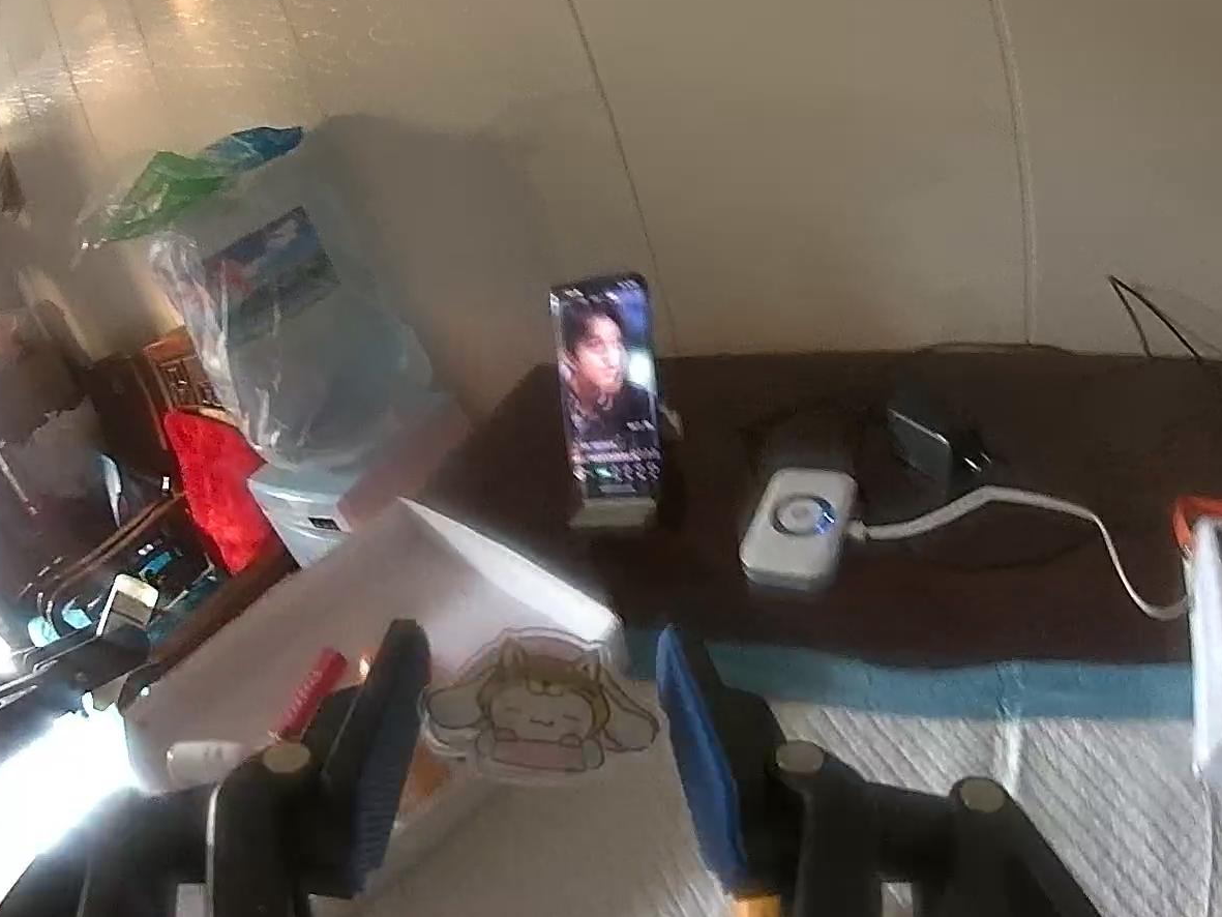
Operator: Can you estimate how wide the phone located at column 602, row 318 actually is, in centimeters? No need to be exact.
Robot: 7
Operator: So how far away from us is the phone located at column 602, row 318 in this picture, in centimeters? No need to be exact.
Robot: 45
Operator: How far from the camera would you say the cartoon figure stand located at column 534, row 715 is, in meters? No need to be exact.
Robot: 0.11
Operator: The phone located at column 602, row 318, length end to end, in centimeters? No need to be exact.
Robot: 18
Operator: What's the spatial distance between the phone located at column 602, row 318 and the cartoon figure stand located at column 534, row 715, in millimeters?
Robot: 375
